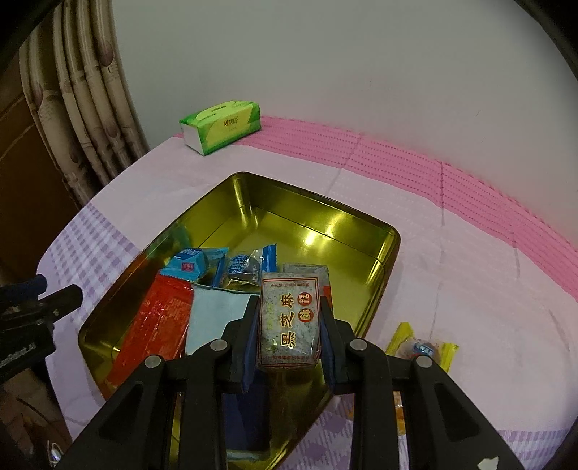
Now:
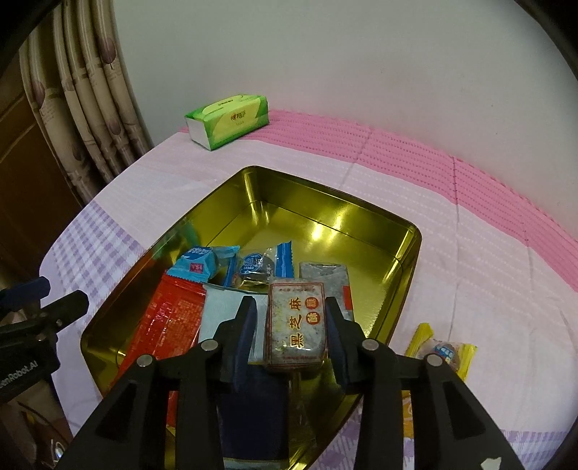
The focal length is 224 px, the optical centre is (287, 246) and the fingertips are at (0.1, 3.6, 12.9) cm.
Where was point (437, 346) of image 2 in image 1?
[416, 345]
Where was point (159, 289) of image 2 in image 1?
[152, 288]
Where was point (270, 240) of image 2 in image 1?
[258, 243]
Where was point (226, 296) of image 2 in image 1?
[214, 295]
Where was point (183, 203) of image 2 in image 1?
[177, 207]
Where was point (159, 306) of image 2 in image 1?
[152, 303]
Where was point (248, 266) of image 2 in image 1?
[235, 266]
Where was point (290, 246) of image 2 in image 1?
[275, 248]
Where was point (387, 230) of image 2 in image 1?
[369, 234]
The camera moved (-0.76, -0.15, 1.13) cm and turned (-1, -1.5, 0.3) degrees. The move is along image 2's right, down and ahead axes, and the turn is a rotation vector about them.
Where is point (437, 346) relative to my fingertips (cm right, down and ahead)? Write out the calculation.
In image 1: (416, 345)
Lens distortion: too large to triangulate
Depth by eye ≈ 12.2 cm
Right of the camera ≈ 10.7 cm
Down from the camera ≈ 7.2 cm
From the fingertips = (right, down, depth) - fingertips = (10.7, 7.2, 12.2) - (0.1, 3.6, 12.9) = (10.6, 3.6, -0.7) cm
Between the fingers? no
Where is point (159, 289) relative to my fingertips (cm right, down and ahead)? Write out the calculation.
In image 1: (152, 288)
Lens distortion: too large to triangulate
Depth by eye ≈ 15.0 cm
Right of the camera ≈ -9.9 cm
Down from the camera ≈ 3.3 cm
From the fingertips = (right, down, depth) - fingertips = (-9.9, 3.3, 15.0) - (0.1, 3.6, 12.9) = (-10.0, -0.3, 2.1) cm
Between the fingers? no
